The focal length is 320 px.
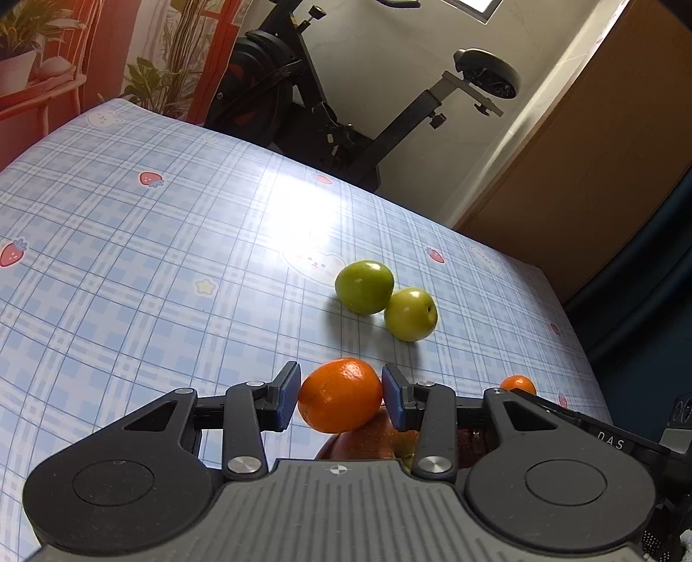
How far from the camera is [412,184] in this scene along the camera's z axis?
1207 millimetres

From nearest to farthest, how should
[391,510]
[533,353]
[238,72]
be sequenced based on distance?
[391,510]
[533,353]
[238,72]

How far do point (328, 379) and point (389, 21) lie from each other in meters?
1.276

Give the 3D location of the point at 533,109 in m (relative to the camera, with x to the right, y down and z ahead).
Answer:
(0.520, -0.486, 0.640)

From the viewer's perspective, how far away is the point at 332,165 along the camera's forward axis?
984mm

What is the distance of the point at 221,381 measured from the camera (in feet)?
0.612

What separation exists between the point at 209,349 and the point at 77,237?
0.146 meters

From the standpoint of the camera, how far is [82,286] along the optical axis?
17.2cm

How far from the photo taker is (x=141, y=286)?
0.197 metres

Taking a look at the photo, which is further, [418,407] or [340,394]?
[340,394]

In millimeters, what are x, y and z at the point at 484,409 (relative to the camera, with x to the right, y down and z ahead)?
(46, 37, 89)

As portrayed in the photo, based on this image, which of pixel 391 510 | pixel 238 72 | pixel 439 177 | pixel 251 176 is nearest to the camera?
pixel 391 510

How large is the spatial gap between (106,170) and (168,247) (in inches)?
5.18

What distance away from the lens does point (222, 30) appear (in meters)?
0.661

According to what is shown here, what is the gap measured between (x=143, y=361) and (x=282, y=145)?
103.7 centimetres

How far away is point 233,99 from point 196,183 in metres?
0.895

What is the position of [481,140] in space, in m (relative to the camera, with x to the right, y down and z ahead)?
(0.518, -0.549, 1.000)

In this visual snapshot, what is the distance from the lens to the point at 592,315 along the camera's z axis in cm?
55.7

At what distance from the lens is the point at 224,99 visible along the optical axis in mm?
951

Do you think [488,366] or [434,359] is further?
[488,366]

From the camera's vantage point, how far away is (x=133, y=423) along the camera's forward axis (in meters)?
0.070

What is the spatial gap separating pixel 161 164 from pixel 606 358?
2.729 ft
